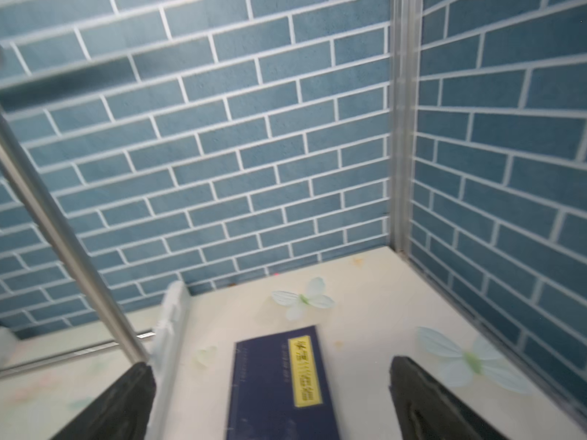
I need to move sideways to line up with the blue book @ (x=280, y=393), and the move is 1.7 cm to the right.
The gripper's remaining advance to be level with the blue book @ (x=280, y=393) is 13.3 cm.
